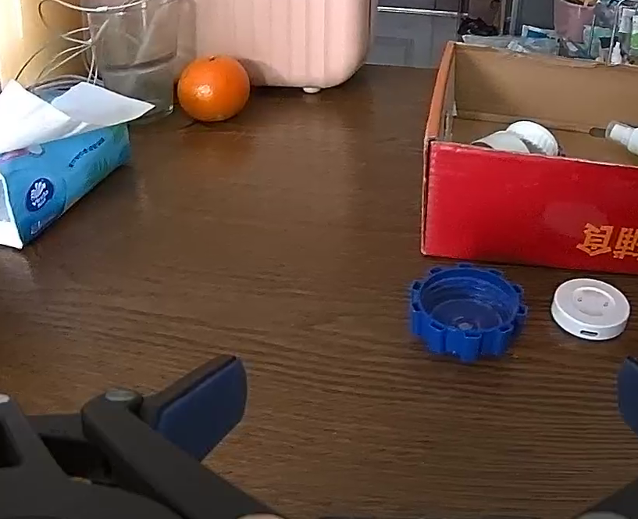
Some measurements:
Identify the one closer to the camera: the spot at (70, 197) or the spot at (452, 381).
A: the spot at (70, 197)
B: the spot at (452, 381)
B

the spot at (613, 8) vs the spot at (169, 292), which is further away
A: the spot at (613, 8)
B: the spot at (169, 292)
A

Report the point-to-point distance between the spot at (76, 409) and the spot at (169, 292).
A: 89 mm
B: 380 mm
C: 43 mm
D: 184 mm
A

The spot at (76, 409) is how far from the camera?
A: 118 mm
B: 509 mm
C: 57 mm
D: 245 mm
D

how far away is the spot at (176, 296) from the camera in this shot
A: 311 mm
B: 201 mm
A

